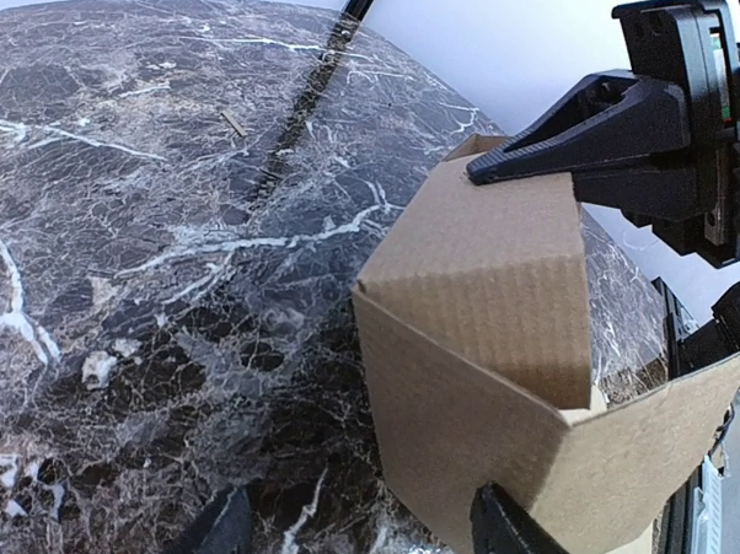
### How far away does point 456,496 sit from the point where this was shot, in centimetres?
approximately 11.0 cm

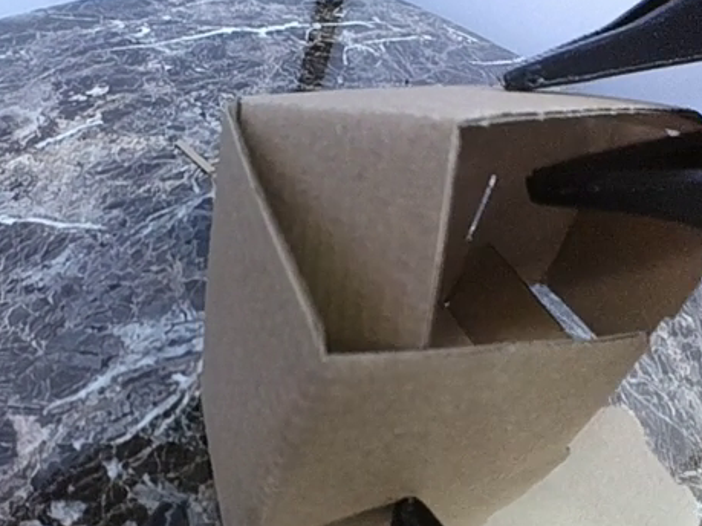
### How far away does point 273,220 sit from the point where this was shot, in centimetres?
approximately 7.9 cm

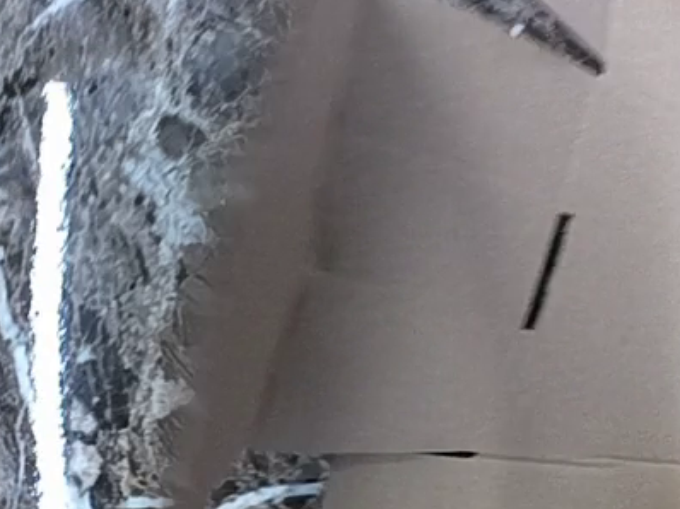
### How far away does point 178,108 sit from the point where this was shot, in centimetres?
approximately 18.9 cm

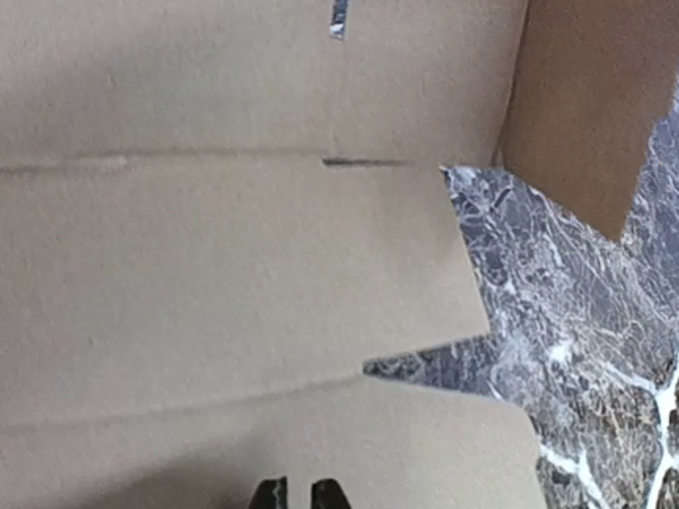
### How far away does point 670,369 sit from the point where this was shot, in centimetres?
approximately 21.1 cm

